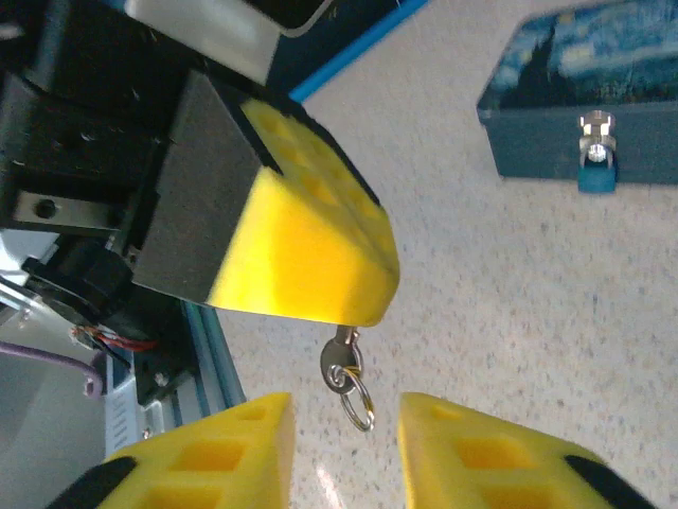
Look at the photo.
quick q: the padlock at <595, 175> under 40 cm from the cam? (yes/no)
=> yes
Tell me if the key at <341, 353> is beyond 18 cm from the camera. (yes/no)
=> no
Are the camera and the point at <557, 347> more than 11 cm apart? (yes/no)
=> yes
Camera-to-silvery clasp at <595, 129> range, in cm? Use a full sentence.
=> Along the camera's viewing axis, the silvery clasp at <595, 129> is 28.1 cm out.
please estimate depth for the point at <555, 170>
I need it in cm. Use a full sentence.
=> Along the camera's viewing axis, the point at <555, 170> is 33.2 cm out.
